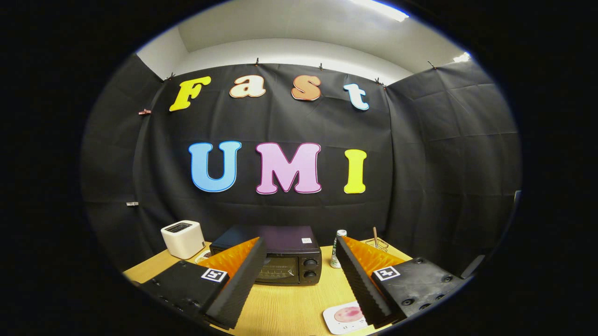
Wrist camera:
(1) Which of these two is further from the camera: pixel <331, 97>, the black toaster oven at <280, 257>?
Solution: pixel <331, 97>
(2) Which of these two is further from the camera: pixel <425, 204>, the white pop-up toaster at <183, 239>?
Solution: pixel <425, 204>
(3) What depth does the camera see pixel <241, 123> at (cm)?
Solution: 75.8
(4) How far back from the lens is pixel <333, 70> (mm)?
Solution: 923
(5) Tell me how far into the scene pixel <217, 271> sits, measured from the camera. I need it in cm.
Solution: 6.5
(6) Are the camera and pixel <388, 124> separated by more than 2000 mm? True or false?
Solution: false
